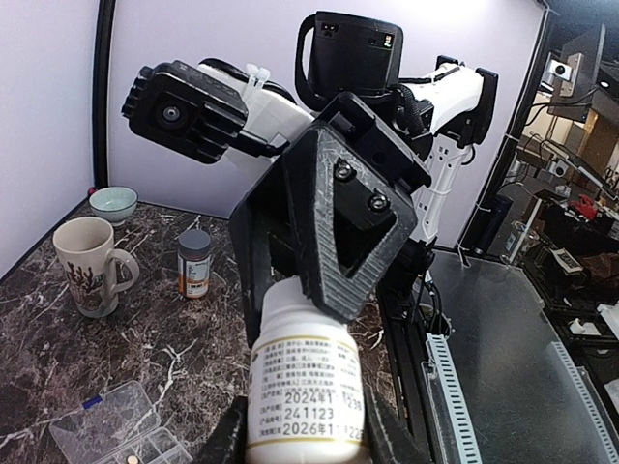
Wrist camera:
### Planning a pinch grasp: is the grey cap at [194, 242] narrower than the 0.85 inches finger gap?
No.

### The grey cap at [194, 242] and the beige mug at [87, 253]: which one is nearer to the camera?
The beige mug.

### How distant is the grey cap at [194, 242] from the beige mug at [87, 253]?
16.8 centimetres.

